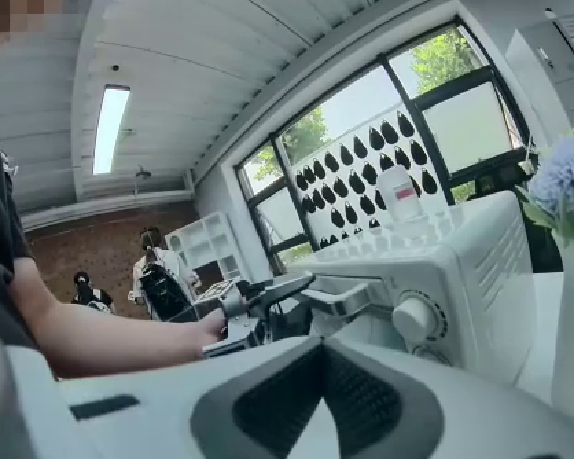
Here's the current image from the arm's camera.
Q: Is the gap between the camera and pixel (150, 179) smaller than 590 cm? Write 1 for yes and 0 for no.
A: 1
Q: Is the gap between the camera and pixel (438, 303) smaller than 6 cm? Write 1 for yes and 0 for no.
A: 0
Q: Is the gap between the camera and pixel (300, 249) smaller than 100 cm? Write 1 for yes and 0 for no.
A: 0
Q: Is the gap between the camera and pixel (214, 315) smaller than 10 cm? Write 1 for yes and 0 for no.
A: 0
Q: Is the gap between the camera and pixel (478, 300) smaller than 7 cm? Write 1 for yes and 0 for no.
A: 0
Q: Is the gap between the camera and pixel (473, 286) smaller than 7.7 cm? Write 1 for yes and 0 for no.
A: 0
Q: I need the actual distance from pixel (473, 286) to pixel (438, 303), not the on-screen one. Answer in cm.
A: 3.9 cm.
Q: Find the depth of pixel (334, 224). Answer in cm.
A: 251.5 cm.
